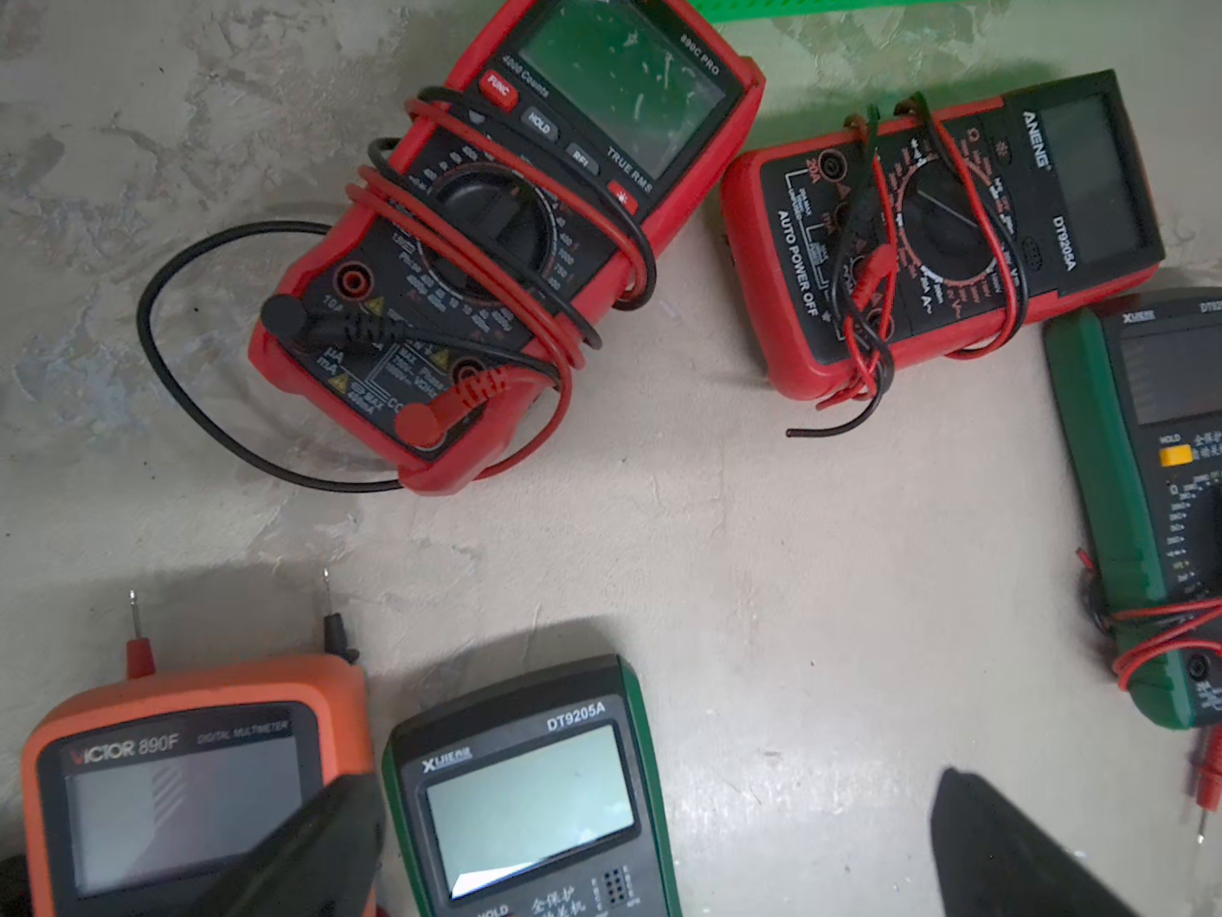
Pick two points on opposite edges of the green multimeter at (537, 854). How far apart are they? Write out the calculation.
Real span ~ 8.2 cm
Opposite edges: (410, 881), (666, 828)
Span in the image = sqrt((666 - 410)**2 + (881 - 828)**2) = 261 px
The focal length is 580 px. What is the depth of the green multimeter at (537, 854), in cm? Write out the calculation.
Distance = focal length * real span / span in the image = 580 * 8.2 / 261 = 18.2 cm
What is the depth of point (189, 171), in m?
0.200
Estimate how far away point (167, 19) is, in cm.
20.1
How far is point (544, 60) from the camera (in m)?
0.176
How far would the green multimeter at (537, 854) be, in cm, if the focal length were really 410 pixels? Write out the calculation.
Distance = focal length * real span / span in the image = 410 * 8.2 / 261 = 12.9 cm
